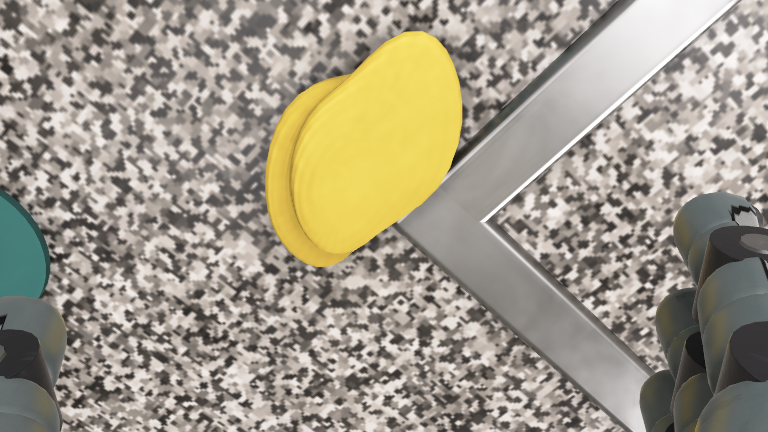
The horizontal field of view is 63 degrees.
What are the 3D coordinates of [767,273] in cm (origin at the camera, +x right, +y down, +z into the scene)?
(5.0, 0.8, 8.3)

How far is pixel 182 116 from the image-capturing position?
0.304 m

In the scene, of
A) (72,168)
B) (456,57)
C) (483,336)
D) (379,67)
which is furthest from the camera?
(483,336)

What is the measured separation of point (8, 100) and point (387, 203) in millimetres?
187

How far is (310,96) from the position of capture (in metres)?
0.287

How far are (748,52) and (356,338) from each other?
24.5cm

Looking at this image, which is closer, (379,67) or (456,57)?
(379,67)

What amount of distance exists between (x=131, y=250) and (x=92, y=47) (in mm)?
106

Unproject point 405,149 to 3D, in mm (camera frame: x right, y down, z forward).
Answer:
(10, -30, 285)

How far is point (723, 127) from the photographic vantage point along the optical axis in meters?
0.307

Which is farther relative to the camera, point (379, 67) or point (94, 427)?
point (94, 427)

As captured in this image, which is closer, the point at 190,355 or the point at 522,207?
the point at 522,207

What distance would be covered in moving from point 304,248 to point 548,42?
0.153 metres

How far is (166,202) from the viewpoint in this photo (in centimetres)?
32.3

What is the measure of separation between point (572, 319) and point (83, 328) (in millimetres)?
274

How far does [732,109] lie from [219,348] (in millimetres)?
297

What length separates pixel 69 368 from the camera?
1.201ft

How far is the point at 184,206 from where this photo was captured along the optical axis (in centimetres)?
32.4

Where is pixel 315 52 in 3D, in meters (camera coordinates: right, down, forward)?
(-0.032, -0.076, 0.291)

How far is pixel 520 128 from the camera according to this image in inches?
11.89

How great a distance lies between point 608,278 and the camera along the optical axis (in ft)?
1.125

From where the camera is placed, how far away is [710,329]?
8.1 cm

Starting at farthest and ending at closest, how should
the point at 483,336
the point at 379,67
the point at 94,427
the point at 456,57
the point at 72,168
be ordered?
the point at 94,427 → the point at 483,336 → the point at 72,168 → the point at 456,57 → the point at 379,67
